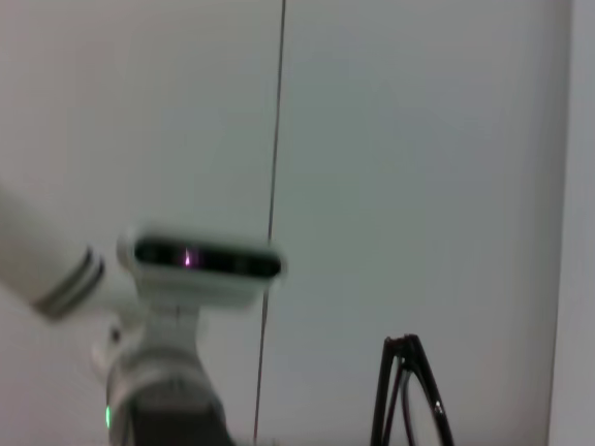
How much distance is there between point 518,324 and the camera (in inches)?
31.87

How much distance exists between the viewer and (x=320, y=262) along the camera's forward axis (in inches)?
29.57

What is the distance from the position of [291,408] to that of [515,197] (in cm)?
38.3

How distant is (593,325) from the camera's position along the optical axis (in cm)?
75.2

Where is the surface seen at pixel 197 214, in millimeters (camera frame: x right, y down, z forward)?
(-115, -10, 719)

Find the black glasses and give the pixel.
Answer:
(412, 408)

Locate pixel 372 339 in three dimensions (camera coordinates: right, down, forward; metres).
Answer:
(0.093, 0.144, 0.775)

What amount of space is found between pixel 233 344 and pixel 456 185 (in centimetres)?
33.2

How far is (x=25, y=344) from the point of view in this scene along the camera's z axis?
696 mm

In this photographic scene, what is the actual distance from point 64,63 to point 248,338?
36.8 centimetres

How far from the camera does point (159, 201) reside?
2.326ft

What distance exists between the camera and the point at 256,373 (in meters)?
0.752

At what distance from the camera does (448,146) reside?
0.764m

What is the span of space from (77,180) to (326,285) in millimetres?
309

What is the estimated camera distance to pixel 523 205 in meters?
0.791
